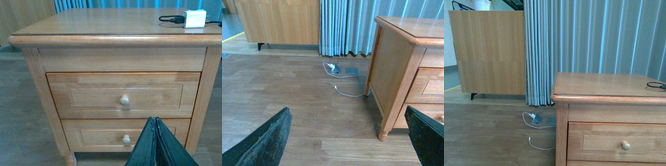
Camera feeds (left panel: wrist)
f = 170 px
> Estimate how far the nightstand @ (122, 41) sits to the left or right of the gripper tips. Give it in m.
left by 0.037 m
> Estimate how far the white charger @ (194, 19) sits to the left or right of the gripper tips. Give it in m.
right by 0.128 m
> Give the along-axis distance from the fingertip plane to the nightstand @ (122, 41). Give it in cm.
about 28.0 cm
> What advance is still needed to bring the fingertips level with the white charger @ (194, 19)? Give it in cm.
about 34.4 cm
